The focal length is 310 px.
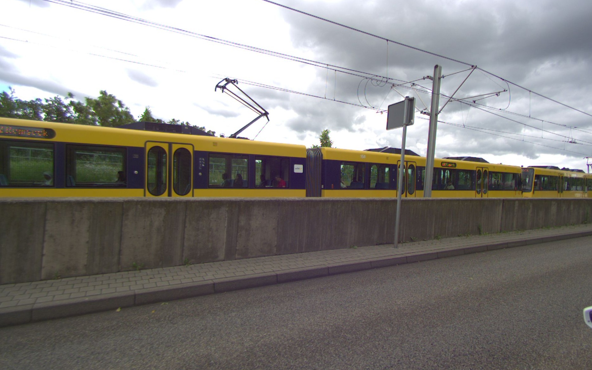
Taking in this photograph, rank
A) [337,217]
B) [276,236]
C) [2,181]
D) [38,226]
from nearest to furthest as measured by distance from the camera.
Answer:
[38,226] → [276,236] → [337,217] → [2,181]

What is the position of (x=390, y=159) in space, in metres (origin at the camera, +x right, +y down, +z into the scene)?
(4.56, -1.21, 15.11)

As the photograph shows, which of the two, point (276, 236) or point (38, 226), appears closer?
point (38, 226)

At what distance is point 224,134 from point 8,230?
7567mm

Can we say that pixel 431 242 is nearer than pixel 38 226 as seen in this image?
No

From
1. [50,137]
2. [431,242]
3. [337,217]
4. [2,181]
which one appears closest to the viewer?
[337,217]

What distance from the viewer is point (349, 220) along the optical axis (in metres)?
6.87

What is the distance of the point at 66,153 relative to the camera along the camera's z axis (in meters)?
8.48

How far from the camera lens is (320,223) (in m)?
6.47

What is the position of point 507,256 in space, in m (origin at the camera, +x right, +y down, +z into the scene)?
(4.79, 1.56, 7.05)

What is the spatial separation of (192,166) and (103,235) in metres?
5.79

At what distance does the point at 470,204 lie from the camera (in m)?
9.16

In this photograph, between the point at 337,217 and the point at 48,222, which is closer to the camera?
the point at 48,222

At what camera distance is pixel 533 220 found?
11.2m

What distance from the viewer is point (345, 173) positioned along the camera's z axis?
44.5 feet

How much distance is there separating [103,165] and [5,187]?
7.13 feet

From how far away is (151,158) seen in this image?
465 inches

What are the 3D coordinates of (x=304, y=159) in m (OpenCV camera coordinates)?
(0.35, -0.98, 12.74)

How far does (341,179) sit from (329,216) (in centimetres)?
707

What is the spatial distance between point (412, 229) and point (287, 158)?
751 cm

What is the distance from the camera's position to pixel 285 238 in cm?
605

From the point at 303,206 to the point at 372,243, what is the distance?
204 centimetres

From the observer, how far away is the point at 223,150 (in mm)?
10715
